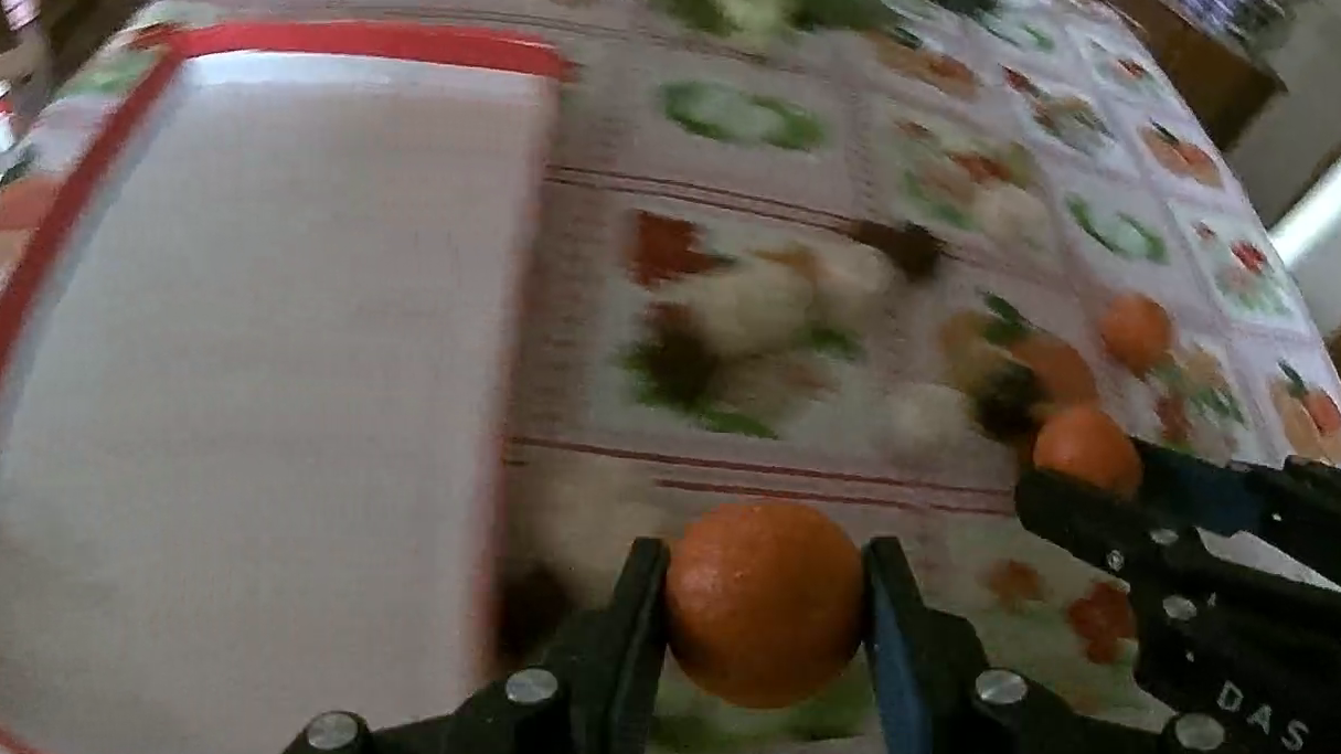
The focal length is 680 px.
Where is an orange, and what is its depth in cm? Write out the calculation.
Pixel: (763, 579)
Edge pixels: (667, 604), (862, 604)
Apparent size = 862 - 667 = 195 px
True size ~ 3.1 cm
Distance from the camera = focal length * true size / apparent size = 680 * 3.1 / 195 = 10.8 cm
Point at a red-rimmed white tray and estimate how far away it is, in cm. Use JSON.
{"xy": [217, 485], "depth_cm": 14.7}
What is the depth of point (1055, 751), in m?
0.064
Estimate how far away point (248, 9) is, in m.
0.254
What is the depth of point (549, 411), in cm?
19.8
